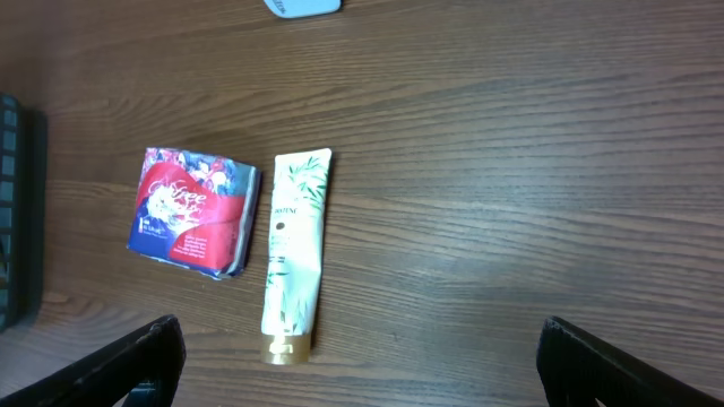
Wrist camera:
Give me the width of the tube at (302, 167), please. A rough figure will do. 52 millimeters
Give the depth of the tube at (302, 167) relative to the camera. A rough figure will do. 382 millimeters
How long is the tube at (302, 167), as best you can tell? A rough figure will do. 208 millimeters
